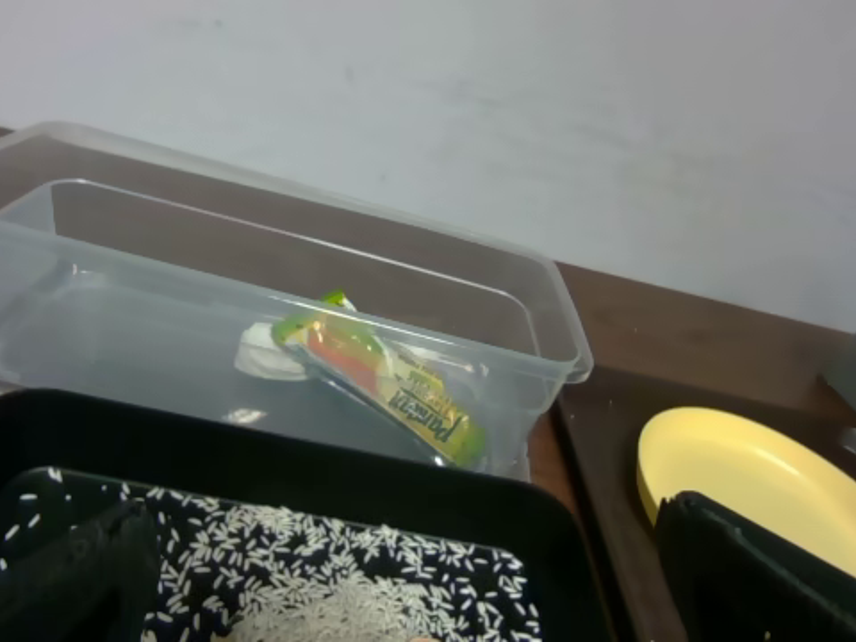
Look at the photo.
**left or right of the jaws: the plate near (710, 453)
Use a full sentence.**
Relative to the end effector, the plate near (710, 453) falls on the right.

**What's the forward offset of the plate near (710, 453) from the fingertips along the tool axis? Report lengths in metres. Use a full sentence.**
Along the gripper's pointing direction, the plate near (710, 453) lies ahead of the fingertips by 0.252m.

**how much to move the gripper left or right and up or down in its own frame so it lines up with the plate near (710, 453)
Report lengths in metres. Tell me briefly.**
Move 0.216m to the right and 0.189m down.

